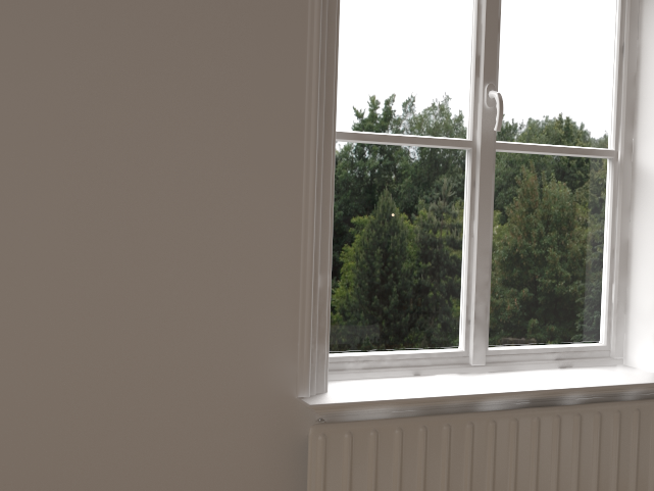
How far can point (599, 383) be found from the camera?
98.0 inches

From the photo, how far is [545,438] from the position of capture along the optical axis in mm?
2404

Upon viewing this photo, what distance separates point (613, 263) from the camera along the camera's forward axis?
9.16 feet

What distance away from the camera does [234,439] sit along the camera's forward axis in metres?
2.16

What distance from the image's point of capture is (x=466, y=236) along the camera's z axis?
102 inches

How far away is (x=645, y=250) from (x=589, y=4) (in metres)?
0.77

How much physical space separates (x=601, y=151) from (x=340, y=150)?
863 millimetres

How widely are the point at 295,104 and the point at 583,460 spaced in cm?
124

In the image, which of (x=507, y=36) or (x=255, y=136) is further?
(x=507, y=36)

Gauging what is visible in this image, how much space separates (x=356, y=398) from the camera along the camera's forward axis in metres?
2.21

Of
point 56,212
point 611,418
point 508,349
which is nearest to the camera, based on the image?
point 56,212

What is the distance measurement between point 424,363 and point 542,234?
1.79 ft

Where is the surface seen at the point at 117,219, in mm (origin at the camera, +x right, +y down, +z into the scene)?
(-465, -57, 2035)

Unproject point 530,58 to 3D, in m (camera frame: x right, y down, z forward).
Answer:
(0.60, -0.55, 2.66)

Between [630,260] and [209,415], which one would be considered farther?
[630,260]

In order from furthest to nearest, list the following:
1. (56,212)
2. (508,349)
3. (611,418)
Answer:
(508,349)
(611,418)
(56,212)

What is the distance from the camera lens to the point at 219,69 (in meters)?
2.10

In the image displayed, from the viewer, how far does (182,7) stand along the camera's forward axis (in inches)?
81.2

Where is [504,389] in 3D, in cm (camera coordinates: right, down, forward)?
(47, 38, 237)

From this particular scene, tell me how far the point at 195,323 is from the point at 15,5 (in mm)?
791

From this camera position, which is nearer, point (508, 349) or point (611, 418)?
point (611, 418)

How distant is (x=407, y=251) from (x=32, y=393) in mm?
1070

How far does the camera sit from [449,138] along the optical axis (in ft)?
8.39
